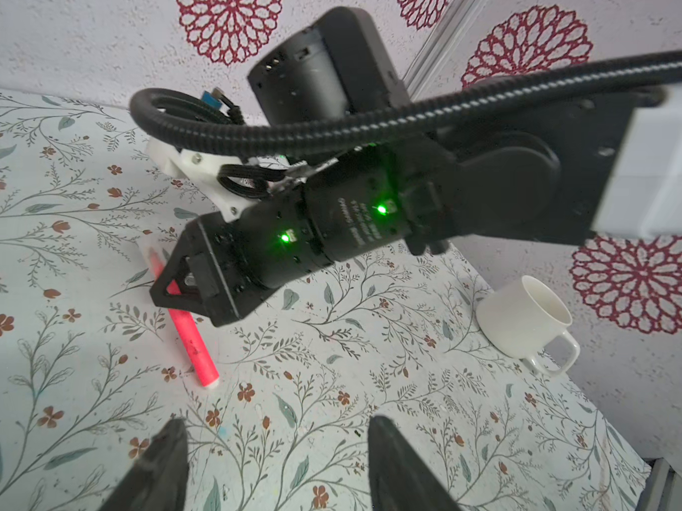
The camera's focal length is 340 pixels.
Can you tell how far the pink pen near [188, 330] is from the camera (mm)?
265

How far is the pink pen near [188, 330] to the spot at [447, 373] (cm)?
33.6

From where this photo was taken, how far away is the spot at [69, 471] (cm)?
19.3

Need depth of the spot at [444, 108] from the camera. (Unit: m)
0.127

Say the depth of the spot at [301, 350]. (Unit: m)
0.357

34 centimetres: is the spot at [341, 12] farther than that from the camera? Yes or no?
no

